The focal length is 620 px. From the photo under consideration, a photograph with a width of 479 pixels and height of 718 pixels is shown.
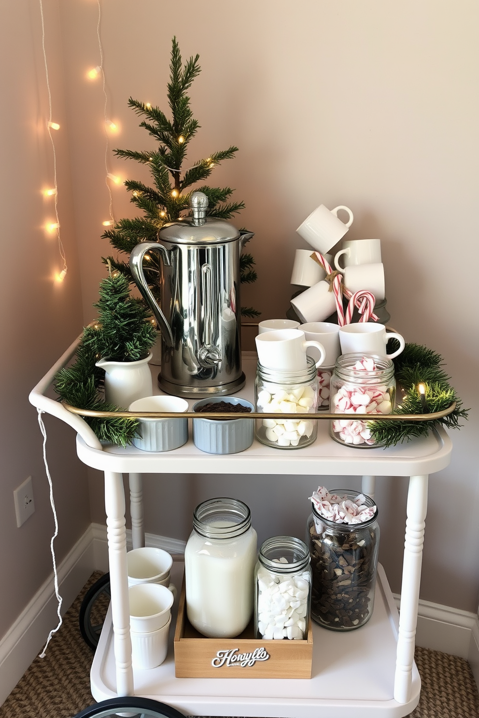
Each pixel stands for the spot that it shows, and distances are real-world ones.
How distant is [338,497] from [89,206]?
0.86 metres

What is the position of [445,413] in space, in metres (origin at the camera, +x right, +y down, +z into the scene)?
(0.30, 0.08, 0.90)

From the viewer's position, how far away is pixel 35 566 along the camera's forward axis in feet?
4.58

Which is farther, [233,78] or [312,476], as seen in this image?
[312,476]

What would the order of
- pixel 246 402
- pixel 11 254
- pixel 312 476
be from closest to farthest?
pixel 246 402 → pixel 11 254 → pixel 312 476

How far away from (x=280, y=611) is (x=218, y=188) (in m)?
0.81

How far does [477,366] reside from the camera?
1273mm

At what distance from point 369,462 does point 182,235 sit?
47cm

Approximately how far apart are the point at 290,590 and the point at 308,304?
1.68ft

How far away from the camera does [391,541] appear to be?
4.76 feet

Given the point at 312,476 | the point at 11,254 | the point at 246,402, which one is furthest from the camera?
the point at 312,476

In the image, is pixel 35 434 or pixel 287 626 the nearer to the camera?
pixel 287 626

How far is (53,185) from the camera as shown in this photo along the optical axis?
1350 mm

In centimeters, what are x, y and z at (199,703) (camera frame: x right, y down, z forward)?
(-7, 58, 105)

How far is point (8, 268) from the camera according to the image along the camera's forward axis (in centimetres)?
121

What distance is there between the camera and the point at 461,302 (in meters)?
1.25

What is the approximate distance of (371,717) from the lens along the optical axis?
1.04 meters

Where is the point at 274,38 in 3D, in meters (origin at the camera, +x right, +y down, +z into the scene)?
(0.07, -0.62, 1.21)

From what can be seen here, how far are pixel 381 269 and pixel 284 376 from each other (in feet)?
1.13

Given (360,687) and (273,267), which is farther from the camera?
(273,267)

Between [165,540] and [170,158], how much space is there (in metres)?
0.96

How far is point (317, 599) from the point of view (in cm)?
119

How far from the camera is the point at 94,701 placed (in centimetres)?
130
